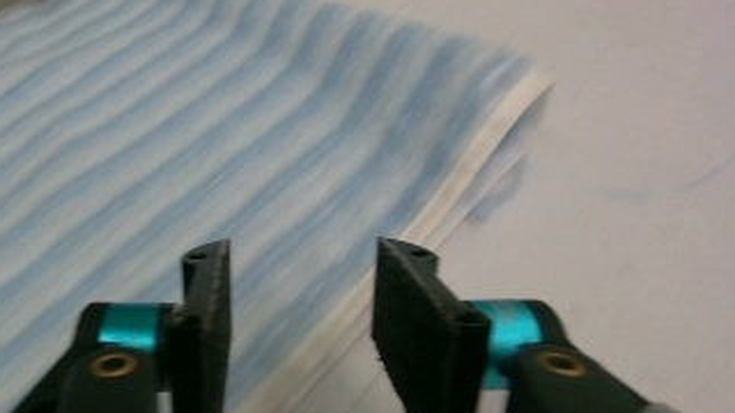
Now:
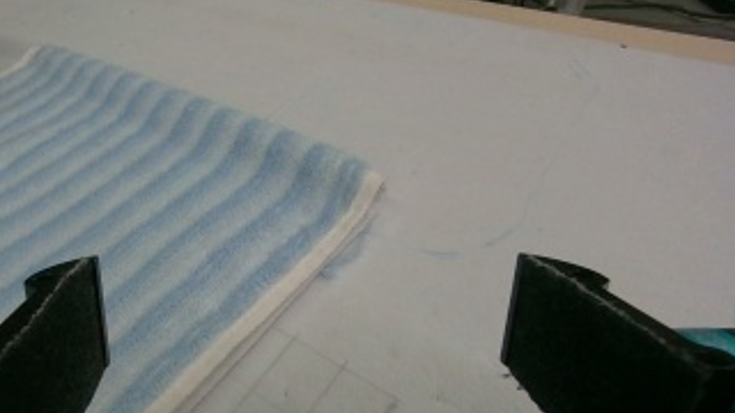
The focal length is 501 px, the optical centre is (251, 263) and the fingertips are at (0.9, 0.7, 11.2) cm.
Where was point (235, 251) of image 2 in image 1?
[363, 185]
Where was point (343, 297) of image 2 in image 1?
[495, 245]
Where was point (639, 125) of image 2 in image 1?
out of view
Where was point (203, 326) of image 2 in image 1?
[328, 279]
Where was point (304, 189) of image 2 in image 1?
[435, 103]
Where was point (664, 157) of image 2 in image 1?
out of view
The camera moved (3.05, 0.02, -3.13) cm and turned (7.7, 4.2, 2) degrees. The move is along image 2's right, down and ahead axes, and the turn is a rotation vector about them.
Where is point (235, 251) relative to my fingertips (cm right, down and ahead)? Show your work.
In image 1: (363, 185)
Lens distortion: small
Without the rotation = (363, 185) rotated by (-7.7, -4.2, -2) degrees = (322, 250)
Disparity in x = 322 − 235 = 87 px
Pixels from centre = 322 − 251 = 71 px
Depth = (focal length × move right − pixels from centre × move ahead) ÷ disparity = (501 × 3.05 − 71 × (-3.13)) ÷ 87 = (1528.05 − (-222.23)) ÷ 87 = 1750.28 ÷ 87 = 20.1 cm
Right of the camera = (x − centre x) × depth ÷ focal length = (235 − 251) × 20.1 ÷ 501 = -0.6 cm
Down from the camera = (y − centre y) × depth ÷ focal length = (251 − 263) × 20.1 ÷ 501 = -0.5 cm
Offset = (right, down, depth) − fingertips = (-0.6, -0.5, 20.1) − (0.9, 0.7, 11.2) = (-1.5, -1.2, 8.9) cm
If I closed now, would that point be between the fingertips? no
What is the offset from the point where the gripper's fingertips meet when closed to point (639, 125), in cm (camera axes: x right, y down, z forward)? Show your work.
In image 1: out of view, so can't triangulate
Depth ≈ 23.0 cm
Right of the camera ≈ 18.0 cm
Down from the camera ≈ -6.4 cm
Offset = (right, down, depth) − fingertips = (18.0, -6.4, 23.0) − (0.9, 0.7, 11.2) = (17.1, -7.1, 11.8) cm
If I closed now, would that point be between the fingertips? no
